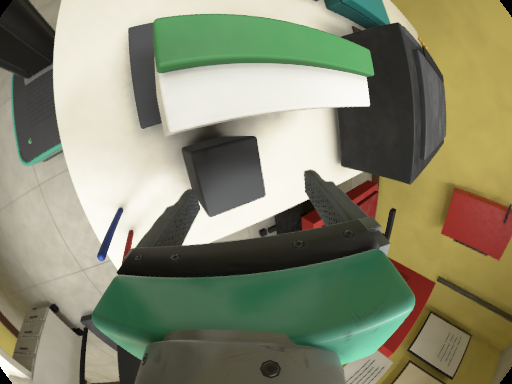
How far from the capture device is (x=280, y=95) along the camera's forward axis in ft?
0.40

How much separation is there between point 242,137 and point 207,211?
9.1 cm

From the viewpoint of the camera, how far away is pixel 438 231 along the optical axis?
1296 millimetres

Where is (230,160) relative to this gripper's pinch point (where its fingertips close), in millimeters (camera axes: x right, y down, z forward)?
(-20, -31, 6)

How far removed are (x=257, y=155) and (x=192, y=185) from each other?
0.345 ft

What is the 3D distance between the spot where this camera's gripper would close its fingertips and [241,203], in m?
0.03

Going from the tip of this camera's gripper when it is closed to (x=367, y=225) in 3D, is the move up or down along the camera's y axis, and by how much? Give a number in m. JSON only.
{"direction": "down", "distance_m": 0.018}

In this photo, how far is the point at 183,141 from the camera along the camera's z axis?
253mm

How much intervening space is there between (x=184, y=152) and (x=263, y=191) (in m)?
0.11

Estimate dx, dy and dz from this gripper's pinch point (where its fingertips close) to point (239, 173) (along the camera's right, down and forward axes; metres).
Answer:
(-0.012, -0.019, 0.016)

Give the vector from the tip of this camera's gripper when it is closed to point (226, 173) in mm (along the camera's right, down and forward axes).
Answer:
(-25, -18, 8)

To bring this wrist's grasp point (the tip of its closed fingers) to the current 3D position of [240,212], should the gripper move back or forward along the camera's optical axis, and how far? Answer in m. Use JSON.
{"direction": "forward", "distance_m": 0.147}

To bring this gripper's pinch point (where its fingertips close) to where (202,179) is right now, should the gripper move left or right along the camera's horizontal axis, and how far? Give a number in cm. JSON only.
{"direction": "left", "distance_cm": 4.8}

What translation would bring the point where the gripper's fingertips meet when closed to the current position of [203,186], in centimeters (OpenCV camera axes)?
(-4.7, -0.4, 0.0)

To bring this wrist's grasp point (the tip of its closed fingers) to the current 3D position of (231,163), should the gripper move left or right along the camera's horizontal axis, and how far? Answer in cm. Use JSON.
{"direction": "left", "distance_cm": 2.0}

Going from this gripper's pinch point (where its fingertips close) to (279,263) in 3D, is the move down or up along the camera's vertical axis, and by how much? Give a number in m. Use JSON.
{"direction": "down", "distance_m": 0.026}

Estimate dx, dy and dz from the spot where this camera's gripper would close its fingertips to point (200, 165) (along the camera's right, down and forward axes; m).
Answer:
(-0.049, -0.025, -0.007)

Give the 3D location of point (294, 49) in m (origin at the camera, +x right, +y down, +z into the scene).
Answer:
(0.028, -0.102, 0.105)

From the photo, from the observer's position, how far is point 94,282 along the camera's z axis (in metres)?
0.81

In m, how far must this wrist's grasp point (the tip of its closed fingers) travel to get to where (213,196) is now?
0.04
